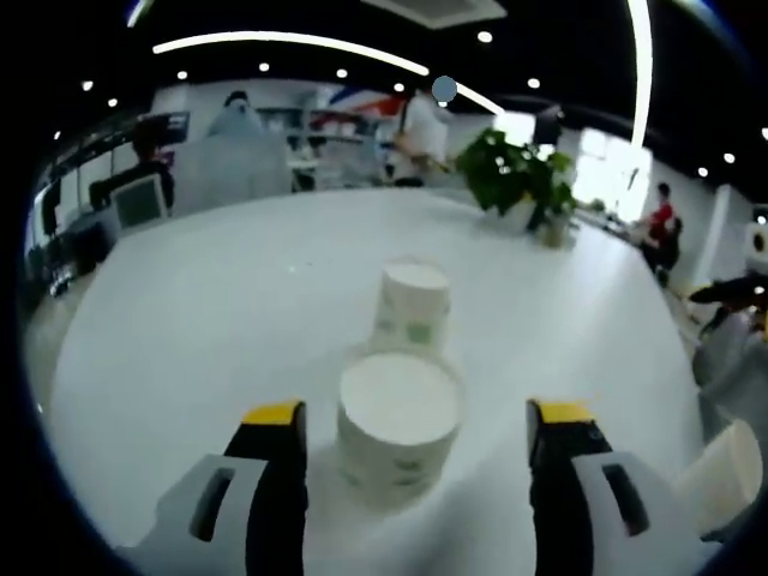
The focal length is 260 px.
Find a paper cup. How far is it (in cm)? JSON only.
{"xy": [414, 299], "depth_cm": 17.4}
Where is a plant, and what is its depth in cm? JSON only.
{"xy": [505, 173], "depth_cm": 57.5}
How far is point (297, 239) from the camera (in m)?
0.44
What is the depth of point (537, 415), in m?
0.08
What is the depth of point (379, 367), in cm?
10.8
